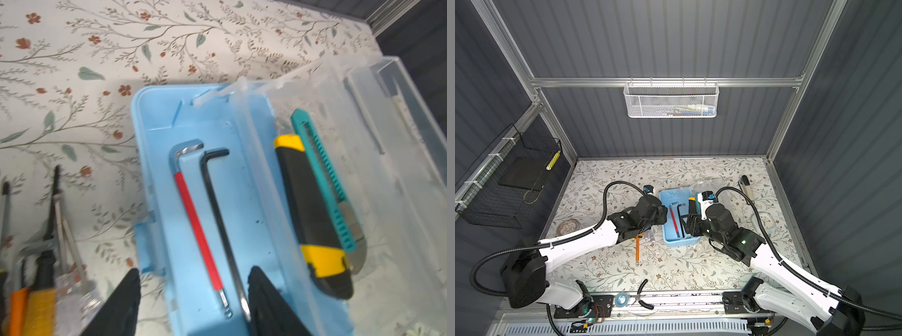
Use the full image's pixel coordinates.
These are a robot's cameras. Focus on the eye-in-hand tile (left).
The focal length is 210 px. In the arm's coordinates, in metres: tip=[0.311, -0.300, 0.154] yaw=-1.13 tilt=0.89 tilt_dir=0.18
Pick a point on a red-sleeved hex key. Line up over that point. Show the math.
Red-sleeved hex key: pixel (196, 228)
Spot straight below the gripper: (164, 269)
Error right in the picture ≈ 0.047 m
Error up in the picture ≈ 0.033 m
Picture right, in the arm's axes = (cos(yaw), sin(yaw)) = (cos(-1.13), sin(-1.13)) = (0.427, -0.904)
Picture up, in the arm's axes = (-sin(yaw), cos(yaw)) = (0.904, 0.427)
Move = error right × picture right + error up × picture up = 0.047 × (0.427, -0.904) + 0.033 × (0.904, 0.427) = (0.050, -0.028) m
Target = tip + move = (0.311, -0.300) + (0.050, -0.028) = (0.361, -0.328) m
Distance to move = √(0.050² + (-0.028)²) = 0.057 m
Lined up to begin with (within 0.02 m)? 0.057 ≥ 0.02, so no
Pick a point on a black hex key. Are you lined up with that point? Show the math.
Black hex key: pixel (220, 220)
Spot straight below the gripper: (164, 269)
Error right in the picture ≈ 0.078 m
Error up in the picture ≈ 0.044 m
Picture right, in the arm's axes = (cos(yaw), sin(yaw)) = (cos(-1.13), sin(-1.13)) = (0.427, -0.904)
Picture up, in the arm's axes = (-sin(yaw), cos(yaw)) = (0.904, 0.427)
Move = error right × picture right + error up × picture up = 0.078 × (0.427, -0.904) + 0.044 × (0.904, 0.427) = (0.073, -0.052) m
Target = tip + move = (0.311, -0.300) + (0.073, -0.052) = (0.384, -0.352) m
Distance to move = √(0.073² + (-0.052)²) = 0.090 m
Lined up (within 0.02 m)? 0.090 ≥ 0.02, so no
